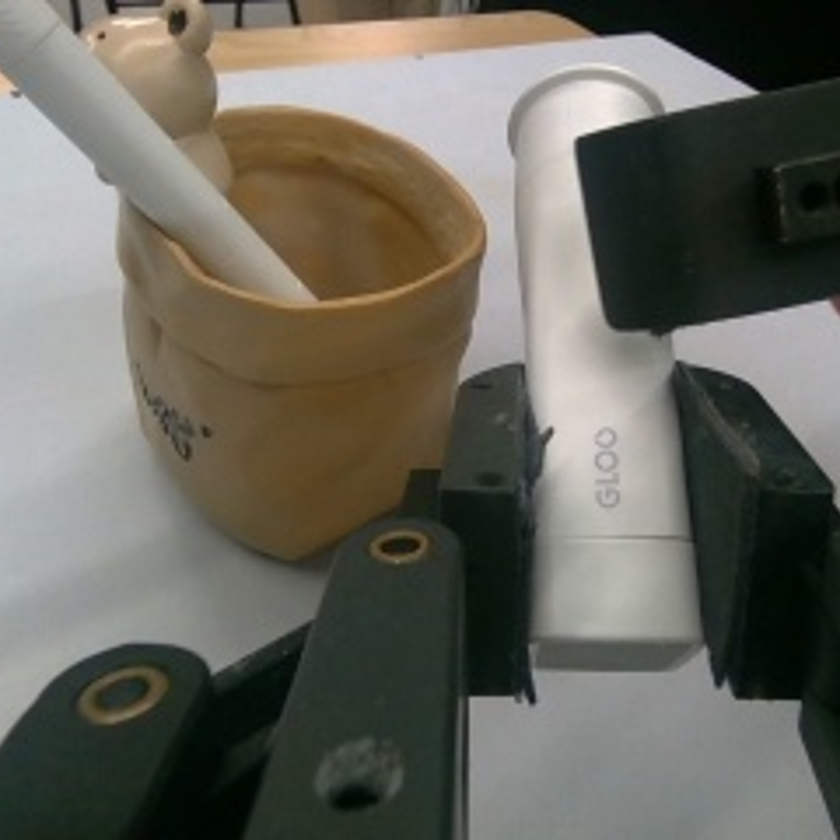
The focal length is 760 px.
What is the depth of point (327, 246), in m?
0.198
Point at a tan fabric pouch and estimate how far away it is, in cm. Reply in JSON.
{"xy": [292, 393], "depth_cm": 14.3}
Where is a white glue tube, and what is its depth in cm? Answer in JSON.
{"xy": [617, 614], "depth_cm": 8.0}
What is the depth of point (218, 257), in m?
0.141
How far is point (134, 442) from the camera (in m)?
0.199
